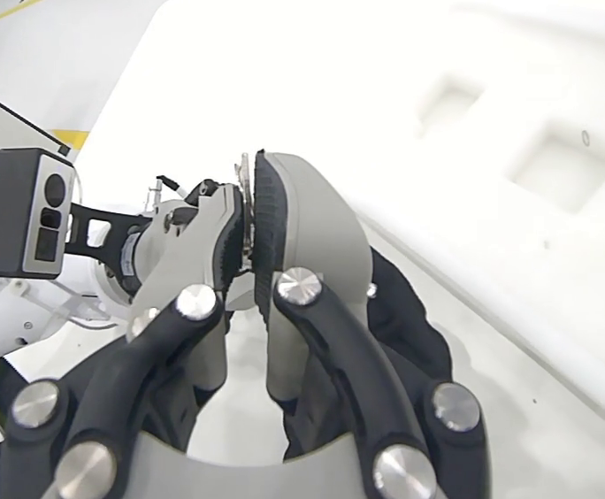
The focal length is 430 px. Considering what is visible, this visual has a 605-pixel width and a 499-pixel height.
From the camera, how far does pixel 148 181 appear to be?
0.506m

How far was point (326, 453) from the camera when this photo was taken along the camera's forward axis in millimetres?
67

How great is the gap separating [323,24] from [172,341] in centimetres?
45.6

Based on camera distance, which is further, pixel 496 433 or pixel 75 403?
pixel 496 433

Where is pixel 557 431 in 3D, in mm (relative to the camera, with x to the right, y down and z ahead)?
(143, 102, 258)

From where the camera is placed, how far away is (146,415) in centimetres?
7.2

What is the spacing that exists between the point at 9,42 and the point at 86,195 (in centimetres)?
382.8

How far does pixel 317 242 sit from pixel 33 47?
3744 millimetres

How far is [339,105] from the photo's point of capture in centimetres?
39.8

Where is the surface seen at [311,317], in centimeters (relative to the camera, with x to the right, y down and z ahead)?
(0.1, 1.3, 8.4)

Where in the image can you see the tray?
[597,160]

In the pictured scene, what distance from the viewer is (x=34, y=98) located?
2.441m

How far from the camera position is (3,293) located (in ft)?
1.001

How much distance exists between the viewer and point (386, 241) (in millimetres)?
337

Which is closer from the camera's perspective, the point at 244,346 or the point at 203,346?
the point at 203,346

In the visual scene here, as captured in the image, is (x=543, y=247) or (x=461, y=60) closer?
(x=543, y=247)

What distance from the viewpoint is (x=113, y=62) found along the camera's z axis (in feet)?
6.803

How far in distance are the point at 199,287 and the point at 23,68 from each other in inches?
141.92
